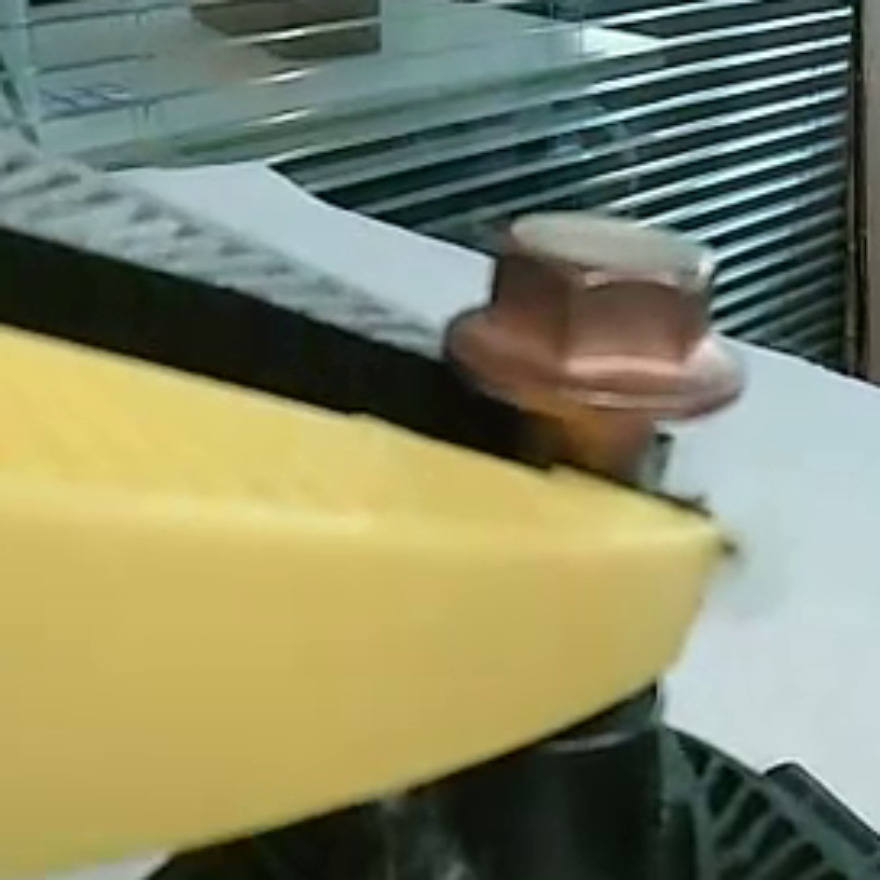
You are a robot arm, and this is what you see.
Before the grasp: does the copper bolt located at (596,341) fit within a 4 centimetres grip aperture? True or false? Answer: true
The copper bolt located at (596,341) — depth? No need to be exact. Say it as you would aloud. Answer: nine centimetres
